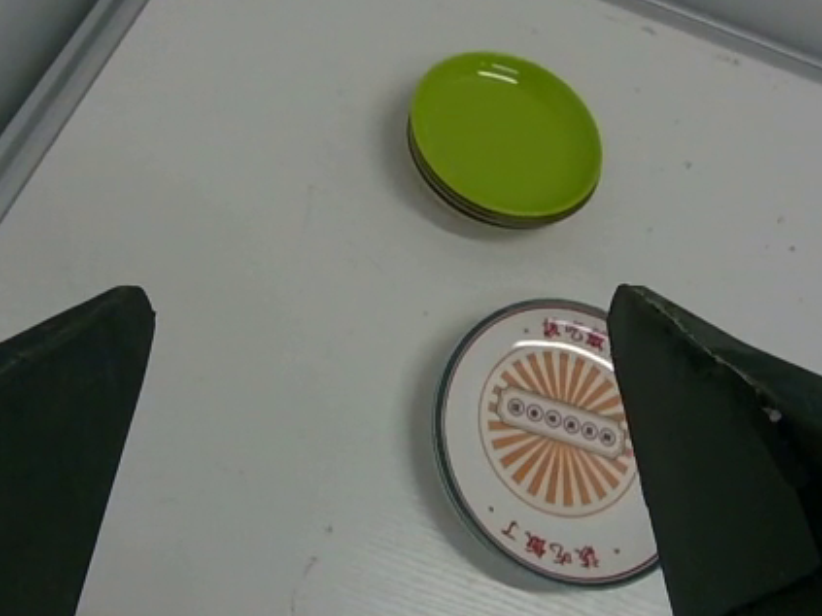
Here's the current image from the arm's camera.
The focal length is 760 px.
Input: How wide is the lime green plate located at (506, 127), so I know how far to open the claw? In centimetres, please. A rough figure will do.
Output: 15
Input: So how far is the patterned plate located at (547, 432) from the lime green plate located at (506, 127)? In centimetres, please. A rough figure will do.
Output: 23
